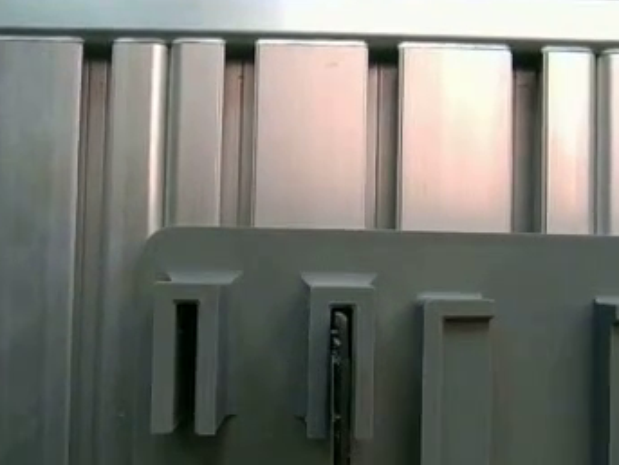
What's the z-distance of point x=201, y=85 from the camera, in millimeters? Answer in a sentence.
From the lens, point x=201, y=85 is about 197 millimeters away.
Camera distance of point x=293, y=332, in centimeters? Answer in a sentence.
Point x=293, y=332 lies at roughly 18.6 centimeters from the camera.
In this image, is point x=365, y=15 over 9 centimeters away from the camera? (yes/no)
Yes.
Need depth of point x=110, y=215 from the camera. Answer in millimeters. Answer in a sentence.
Measured from the camera, point x=110, y=215 is 194 millimeters away.
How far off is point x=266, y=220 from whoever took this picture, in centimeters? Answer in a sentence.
Looking through the camera, point x=266, y=220 is about 19.4 centimeters away.
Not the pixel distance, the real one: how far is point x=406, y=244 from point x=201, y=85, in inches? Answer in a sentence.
Between point x=406, y=244 and point x=201, y=85, the distance is 2.8 inches.
